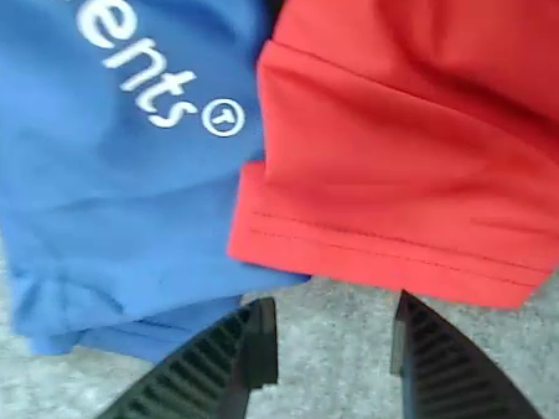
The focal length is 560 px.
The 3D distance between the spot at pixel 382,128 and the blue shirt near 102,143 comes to 8.7 centimeters.
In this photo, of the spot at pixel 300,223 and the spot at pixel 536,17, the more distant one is the spot at pixel 300,223.
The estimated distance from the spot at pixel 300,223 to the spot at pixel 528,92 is 8.1 centimeters.
